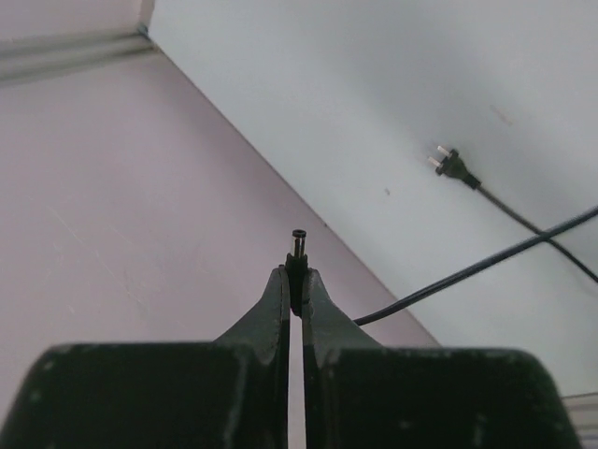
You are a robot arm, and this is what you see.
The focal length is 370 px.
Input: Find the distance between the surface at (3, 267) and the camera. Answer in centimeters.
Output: 30.2 centimeters
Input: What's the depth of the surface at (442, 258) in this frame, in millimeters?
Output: 423 millimeters
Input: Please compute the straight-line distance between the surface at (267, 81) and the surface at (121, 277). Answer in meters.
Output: 0.265 meters
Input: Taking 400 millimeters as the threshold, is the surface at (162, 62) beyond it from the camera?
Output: Yep
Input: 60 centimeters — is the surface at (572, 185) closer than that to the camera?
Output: Yep
